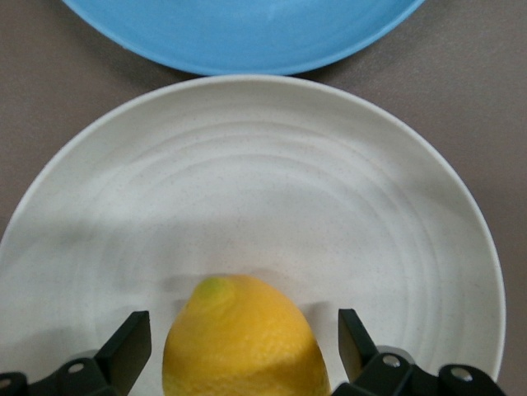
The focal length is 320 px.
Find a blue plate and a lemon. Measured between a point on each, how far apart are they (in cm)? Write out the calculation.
Blue plate: at (248, 34), depth ~ 14.3 cm
Lemon: at (248, 338), depth ~ 11.8 cm
Gap in the image plane ~ 12.6 cm
Depth gap = 14.3 - 11.8 = 2.5 cm
Total distance = sqrt(gap in the image plane**2 + depth gap**2) = sqrt(12.6**2 + 2.5**2) = 12.8 cm
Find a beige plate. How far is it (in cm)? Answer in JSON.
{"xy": [272, 190], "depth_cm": 15.2}
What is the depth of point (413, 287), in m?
0.156
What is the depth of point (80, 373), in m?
0.100
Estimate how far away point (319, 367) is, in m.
0.128
